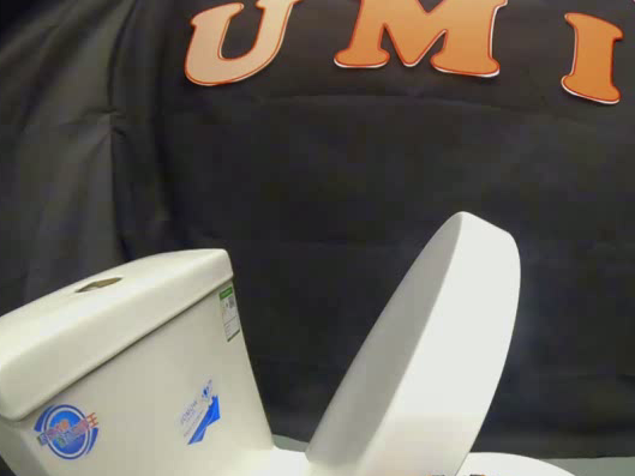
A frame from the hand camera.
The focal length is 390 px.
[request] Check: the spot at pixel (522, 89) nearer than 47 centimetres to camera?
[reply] No.
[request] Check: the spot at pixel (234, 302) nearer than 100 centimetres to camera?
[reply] Yes.
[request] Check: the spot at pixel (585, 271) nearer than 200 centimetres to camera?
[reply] Yes.
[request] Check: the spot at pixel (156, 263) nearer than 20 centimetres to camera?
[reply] No.
